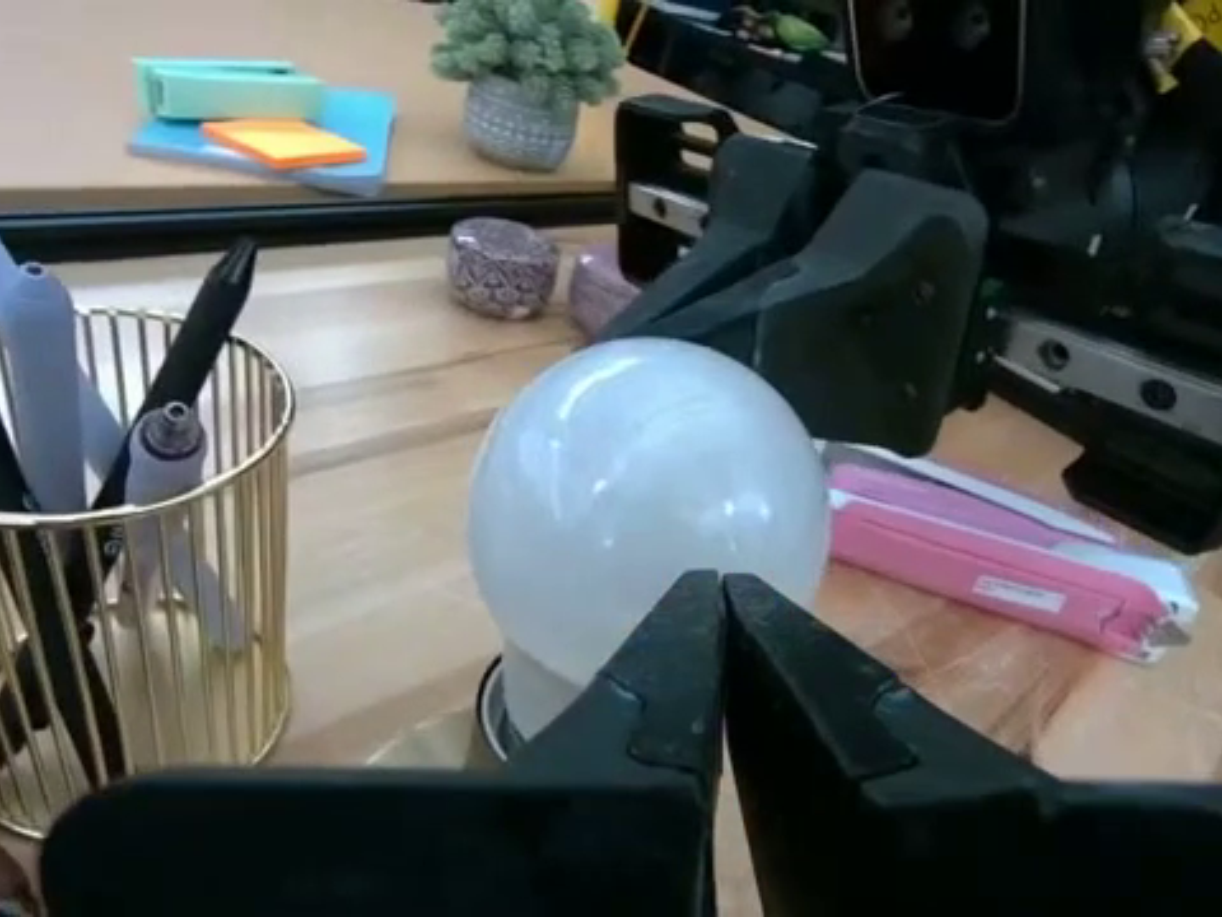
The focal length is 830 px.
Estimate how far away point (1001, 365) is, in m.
0.18
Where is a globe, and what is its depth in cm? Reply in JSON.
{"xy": [650, 497], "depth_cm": 11.9}
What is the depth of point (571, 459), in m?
0.12
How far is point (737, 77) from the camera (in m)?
2.10
